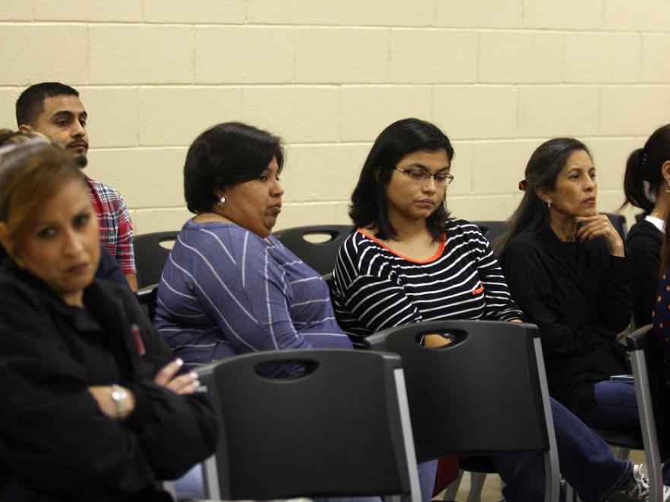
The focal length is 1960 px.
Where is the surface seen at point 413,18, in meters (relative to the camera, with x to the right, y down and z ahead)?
(0.31, -0.92, 7.71)

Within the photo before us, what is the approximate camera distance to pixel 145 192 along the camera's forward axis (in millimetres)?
7059

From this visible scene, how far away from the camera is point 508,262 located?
5660 mm

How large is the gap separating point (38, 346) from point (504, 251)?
3.08 m

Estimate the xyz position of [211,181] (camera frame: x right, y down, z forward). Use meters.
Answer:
(-0.29, -0.16, 4.64)

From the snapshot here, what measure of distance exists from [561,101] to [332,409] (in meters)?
4.72

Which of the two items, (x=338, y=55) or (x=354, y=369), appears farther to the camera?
(x=338, y=55)

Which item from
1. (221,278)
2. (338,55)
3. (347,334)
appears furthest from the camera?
(338,55)

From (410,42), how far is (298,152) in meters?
0.67

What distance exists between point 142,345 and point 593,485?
2.08 meters

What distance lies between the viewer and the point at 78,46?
22.1 ft

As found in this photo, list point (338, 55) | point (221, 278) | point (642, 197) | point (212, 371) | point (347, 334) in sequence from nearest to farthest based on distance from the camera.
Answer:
point (212, 371)
point (221, 278)
point (347, 334)
point (642, 197)
point (338, 55)

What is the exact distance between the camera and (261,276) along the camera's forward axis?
432cm

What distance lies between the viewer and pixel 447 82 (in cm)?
789

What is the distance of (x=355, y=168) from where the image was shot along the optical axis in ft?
25.1

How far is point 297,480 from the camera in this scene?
378 cm

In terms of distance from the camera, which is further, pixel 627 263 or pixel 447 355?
pixel 627 263

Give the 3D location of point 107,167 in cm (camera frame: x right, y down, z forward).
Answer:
(-81, -29, 693)

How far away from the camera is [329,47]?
7.46 metres

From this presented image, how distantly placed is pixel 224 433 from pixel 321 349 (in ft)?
0.86

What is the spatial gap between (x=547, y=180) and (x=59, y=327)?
3072 millimetres

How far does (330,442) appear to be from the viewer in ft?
12.6

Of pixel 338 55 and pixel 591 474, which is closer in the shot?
pixel 591 474
